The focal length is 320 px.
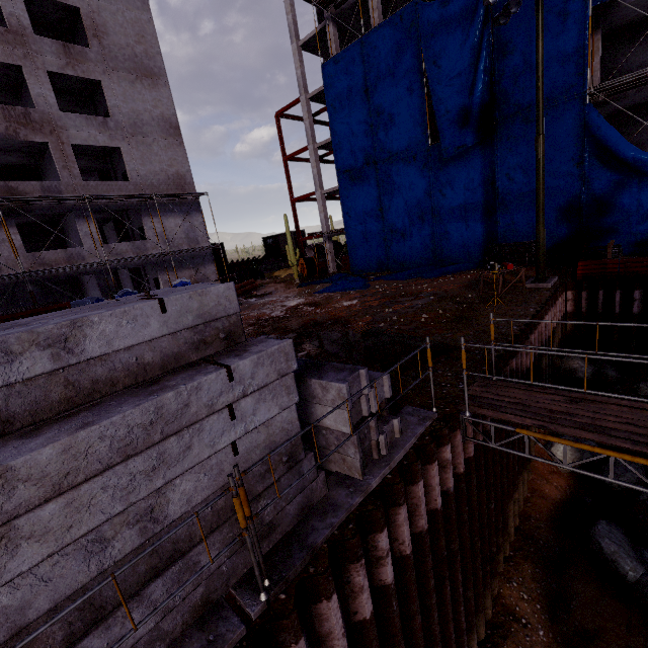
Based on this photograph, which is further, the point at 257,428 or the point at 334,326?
the point at 334,326

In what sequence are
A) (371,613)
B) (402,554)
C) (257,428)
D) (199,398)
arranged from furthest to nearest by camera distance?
(402,554) > (371,613) > (257,428) > (199,398)

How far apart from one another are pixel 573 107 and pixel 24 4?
106ft

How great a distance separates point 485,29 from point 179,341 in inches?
909

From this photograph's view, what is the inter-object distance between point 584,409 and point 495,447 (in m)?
1.49

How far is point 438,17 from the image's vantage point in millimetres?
18438

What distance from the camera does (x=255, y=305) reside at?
69.9 feet

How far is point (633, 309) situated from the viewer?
39.8 ft

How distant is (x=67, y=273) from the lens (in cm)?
2048

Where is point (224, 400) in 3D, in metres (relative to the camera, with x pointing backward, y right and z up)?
(-3.23, -0.99, -0.76)

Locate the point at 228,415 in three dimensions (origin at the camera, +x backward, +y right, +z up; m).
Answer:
(-3.23, -0.96, -0.91)

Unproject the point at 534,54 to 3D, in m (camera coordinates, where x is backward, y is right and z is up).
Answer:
(-16.38, 10.62, 13.64)

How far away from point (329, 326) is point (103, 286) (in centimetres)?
1773

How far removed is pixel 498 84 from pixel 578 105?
420cm

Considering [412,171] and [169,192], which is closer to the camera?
[412,171]

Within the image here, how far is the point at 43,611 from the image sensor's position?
2.28m

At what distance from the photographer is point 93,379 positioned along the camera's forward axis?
295cm

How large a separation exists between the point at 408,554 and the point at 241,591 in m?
2.55

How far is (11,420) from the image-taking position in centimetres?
257

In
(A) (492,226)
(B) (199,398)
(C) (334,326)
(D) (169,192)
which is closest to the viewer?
(B) (199,398)

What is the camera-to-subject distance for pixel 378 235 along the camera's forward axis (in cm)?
2558

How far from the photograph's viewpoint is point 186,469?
2959 millimetres

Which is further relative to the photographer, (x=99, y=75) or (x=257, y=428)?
(x=99, y=75)
